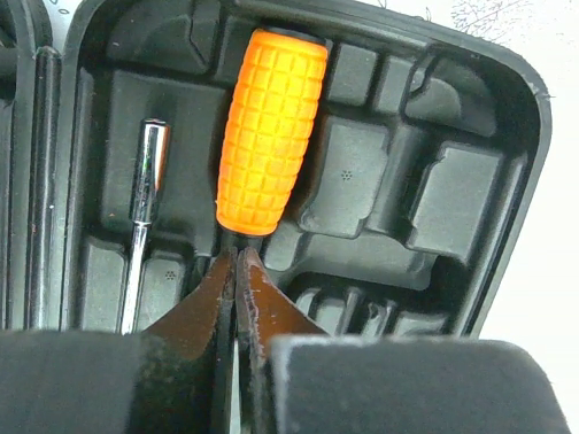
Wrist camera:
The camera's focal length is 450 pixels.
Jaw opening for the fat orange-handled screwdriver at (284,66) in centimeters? 2.1 centimetres
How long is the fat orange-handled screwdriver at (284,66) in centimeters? 5.2 centimetres
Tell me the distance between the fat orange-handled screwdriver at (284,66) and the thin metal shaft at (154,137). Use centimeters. 3.9 centimetres
